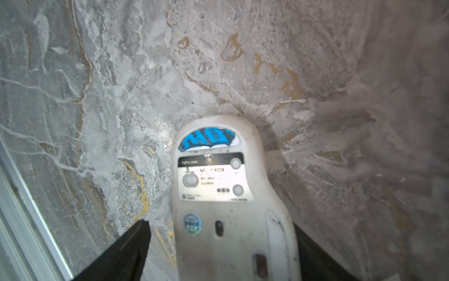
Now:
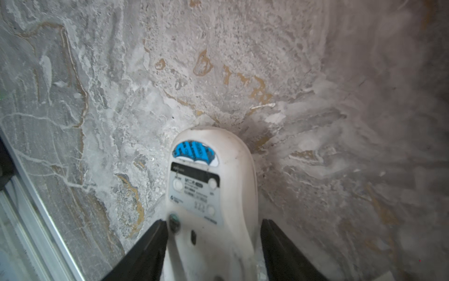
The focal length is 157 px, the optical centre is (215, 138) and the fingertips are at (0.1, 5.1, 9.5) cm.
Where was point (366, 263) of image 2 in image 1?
[376, 265]
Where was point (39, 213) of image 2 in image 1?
[19, 196]
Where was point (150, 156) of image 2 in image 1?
[162, 143]
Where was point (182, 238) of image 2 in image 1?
[206, 234]
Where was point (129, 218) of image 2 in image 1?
[131, 208]
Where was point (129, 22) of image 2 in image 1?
out of view
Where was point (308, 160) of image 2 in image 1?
[332, 161]
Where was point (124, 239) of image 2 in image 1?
[123, 231]
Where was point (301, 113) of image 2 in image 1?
[331, 113]
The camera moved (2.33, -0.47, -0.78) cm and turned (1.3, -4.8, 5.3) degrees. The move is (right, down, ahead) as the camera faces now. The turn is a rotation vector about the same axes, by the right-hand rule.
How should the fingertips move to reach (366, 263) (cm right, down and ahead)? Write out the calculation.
Match in image 1: (376, 265)
Lens distortion: small
With the camera's turn undone = (376, 265) rotated by (-1.3, 4.8, -5.3) degrees = (422, 266)
Shift in x = 422 - 366 = 56 px
Pixels from centre = 422 - 215 = 207 px
Depth = (focal length × move right - pixels from centre × move ahead) / shift = (157 × 2.33 - 207 × (-0.78)) / 56 = (365.81 - (-161.46)) / 56 = 527.27 / 56 = 9.4 cm
Right of the camera ≈ 9.1 cm
Down from the camera ≈ 7.0 cm
Offset = (right, down, depth) - fingertips = (9.1, 7.0, 9.4) - (0.1, 5.1, 9.5) = (9.0, 1.9, -0.1) cm
Between the fingers? no
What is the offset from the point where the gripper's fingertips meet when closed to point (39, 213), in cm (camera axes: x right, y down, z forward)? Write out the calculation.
Match in image 1: (19, 196)
Lens distortion: small
With the camera's turn undone = (19, 196) rotated by (-1.3, 4.8, -5.3) degrees = (54, 210)
Shift in x = 54 - 39 = 15 px
Pixels from centre = 54 - 215 = -161 px
Depth = (focal length × move right - pixels from centre × move ahead) / shift = (157 × 2.33 - (-161) × (-0.78)) / 15 = (365.81 - 125.58) / 15 = 240.23 / 15 = 16.0 cm
Right of the camera ≈ -18.0 cm
Down from the camera ≈ 7.2 cm
Offset = (right, down, depth) - fingertips = (-18.0, 7.2, 16.0) - (0.1, 5.1, 9.5) = (-18.1, 2.1, 6.5) cm
Between the fingers? no
